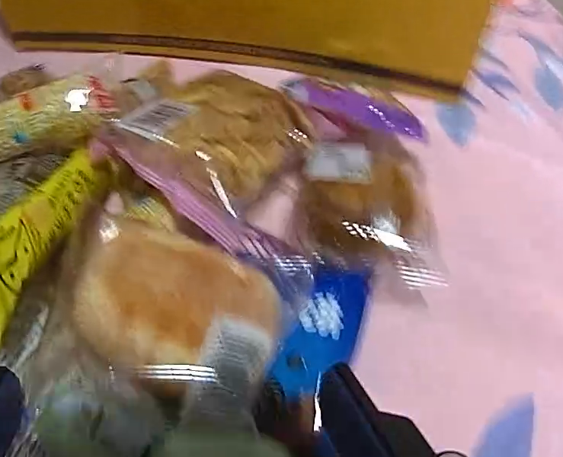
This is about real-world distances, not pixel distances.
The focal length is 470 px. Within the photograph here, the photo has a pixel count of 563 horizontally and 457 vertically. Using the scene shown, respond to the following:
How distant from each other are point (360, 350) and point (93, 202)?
0.13m

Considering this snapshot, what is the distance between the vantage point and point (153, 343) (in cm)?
13.3

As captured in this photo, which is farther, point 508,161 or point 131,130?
point 508,161

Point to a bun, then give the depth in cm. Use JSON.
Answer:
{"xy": [170, 299], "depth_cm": 14.2}

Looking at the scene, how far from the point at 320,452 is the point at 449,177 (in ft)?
0.55

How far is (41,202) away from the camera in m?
0.16

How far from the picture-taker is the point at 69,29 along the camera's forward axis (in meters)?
0.28

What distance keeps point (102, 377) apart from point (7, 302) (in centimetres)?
4.0

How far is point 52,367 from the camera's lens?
149 millimetres

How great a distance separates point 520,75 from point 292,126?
0.716ft

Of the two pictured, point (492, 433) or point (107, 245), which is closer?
point (107, 245)

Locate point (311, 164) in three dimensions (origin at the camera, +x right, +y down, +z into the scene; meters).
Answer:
(0.015, -0.029, 0.215)

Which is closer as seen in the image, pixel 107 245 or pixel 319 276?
pixel 107 245

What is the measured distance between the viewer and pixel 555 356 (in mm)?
200

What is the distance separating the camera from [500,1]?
0.37 metres

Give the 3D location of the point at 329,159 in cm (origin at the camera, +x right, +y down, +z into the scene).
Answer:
(2.3, -3.2, 21.7)

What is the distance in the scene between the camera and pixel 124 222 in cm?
16.5

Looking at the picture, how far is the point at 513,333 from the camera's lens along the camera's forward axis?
8.09 inches
